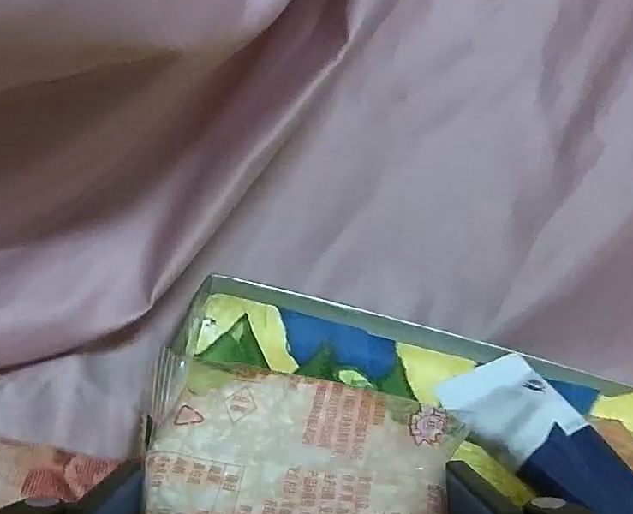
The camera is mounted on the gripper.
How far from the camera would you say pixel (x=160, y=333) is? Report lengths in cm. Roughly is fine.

33

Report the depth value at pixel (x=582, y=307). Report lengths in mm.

450

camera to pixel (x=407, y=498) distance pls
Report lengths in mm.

121

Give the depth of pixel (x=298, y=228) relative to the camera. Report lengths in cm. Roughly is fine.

41

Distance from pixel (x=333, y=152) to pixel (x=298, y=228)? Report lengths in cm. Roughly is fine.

5

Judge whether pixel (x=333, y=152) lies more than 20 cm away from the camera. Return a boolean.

true

